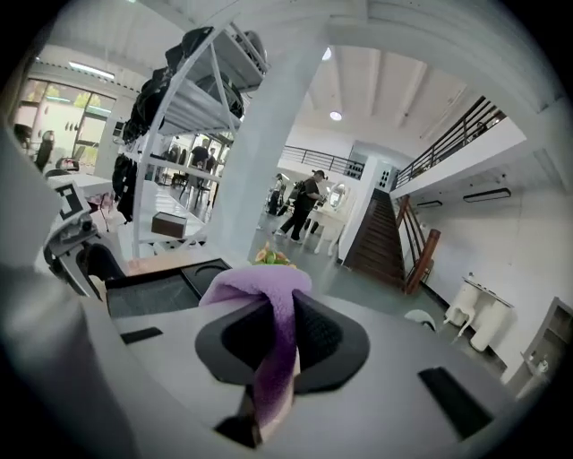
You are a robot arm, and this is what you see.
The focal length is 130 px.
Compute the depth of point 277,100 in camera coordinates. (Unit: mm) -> ~617 millimeters.
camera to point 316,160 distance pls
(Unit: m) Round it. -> ~5.57 meters.
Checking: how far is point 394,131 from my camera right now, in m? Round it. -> ~3.66 meters.
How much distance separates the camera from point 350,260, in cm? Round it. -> ~230 centimeters.
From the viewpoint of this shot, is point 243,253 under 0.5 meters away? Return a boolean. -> False
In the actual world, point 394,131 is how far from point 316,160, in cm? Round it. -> ~340 centimeters.
